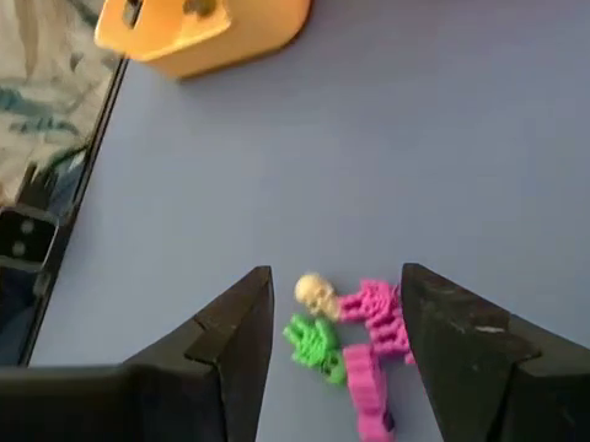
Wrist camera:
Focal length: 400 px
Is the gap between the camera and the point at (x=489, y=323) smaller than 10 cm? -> yes
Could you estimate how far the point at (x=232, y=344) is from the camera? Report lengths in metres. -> ~0.067 m
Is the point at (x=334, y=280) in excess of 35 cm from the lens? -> no
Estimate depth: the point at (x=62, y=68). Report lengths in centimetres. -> ~178.9 cm
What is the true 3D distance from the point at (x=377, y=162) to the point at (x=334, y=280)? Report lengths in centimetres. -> ~5.9 cm
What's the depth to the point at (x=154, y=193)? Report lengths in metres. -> ~0.290 m
